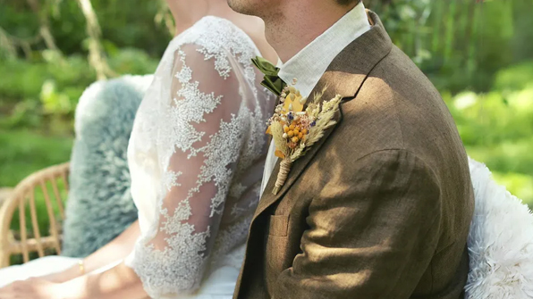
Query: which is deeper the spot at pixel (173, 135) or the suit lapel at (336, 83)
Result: the spot at pixel (173, 135)
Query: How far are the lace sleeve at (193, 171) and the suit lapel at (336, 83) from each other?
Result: 1.0 feet
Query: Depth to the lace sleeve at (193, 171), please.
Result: 4.6 feet
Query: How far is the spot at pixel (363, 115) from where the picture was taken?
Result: 3.8 feet
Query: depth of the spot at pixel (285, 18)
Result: 4.1 feet
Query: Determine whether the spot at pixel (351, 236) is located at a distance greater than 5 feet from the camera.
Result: no
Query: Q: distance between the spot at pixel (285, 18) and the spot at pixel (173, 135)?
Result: 0.9 feet
